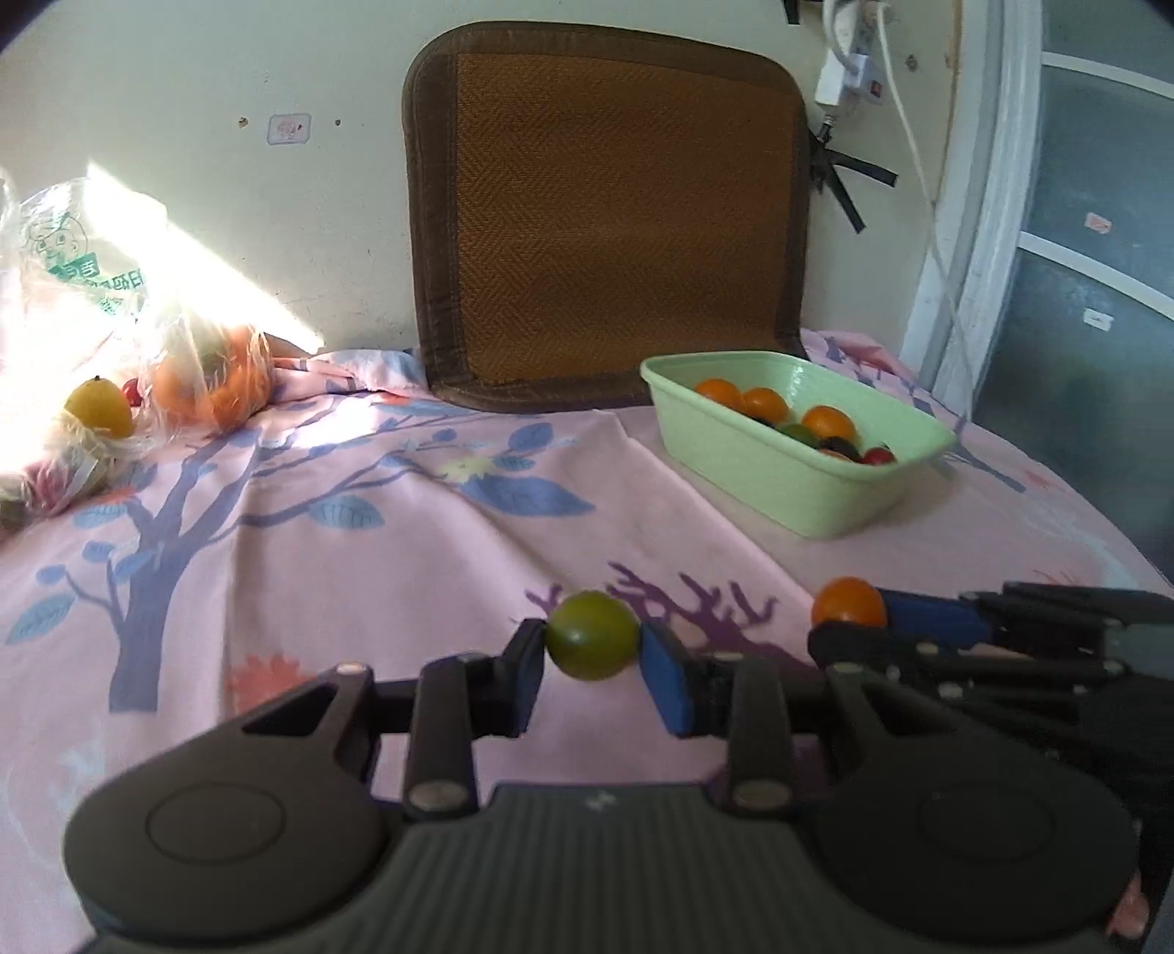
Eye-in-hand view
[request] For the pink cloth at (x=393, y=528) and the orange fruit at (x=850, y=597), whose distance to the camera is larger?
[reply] pink cloth
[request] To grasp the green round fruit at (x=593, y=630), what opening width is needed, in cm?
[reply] 2.5
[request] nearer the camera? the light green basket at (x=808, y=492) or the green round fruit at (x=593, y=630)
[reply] green round fruit
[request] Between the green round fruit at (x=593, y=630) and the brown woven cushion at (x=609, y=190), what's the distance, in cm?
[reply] 38.7
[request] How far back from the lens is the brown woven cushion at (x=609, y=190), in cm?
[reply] 39.6
